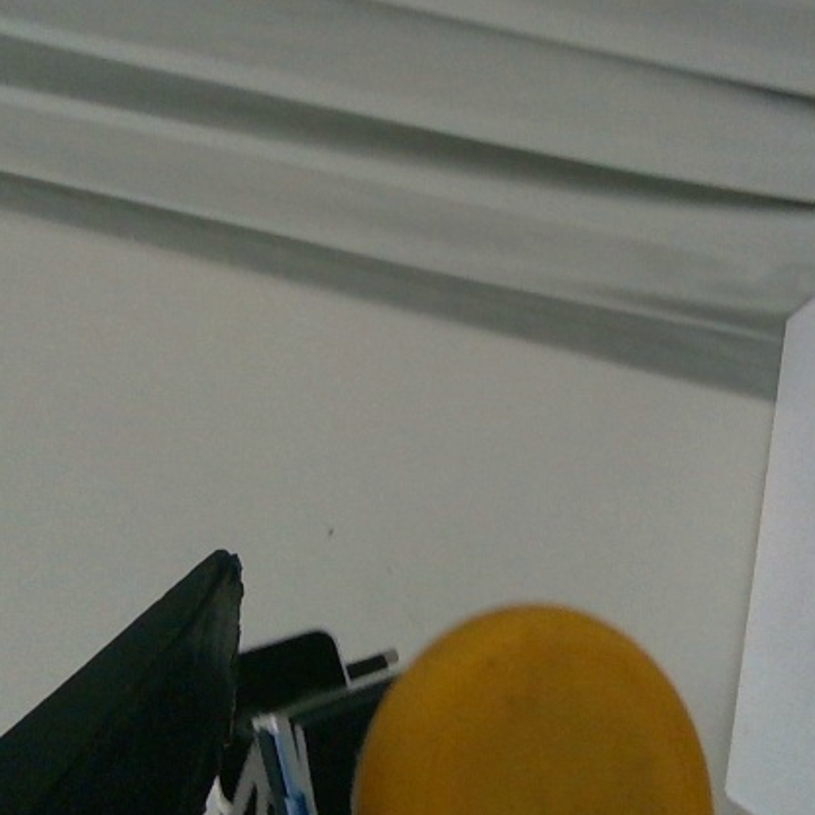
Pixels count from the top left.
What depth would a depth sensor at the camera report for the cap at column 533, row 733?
I'd estimate 0.080 m.
